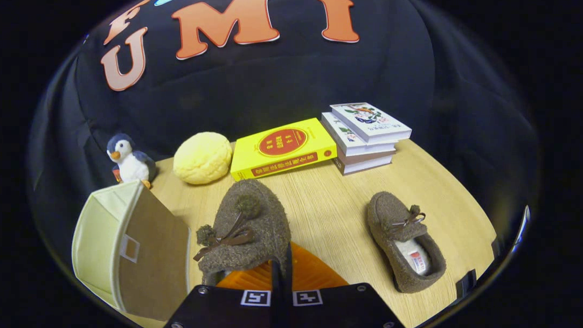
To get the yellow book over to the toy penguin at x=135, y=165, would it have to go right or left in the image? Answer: left
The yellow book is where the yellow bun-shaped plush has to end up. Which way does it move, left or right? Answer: right
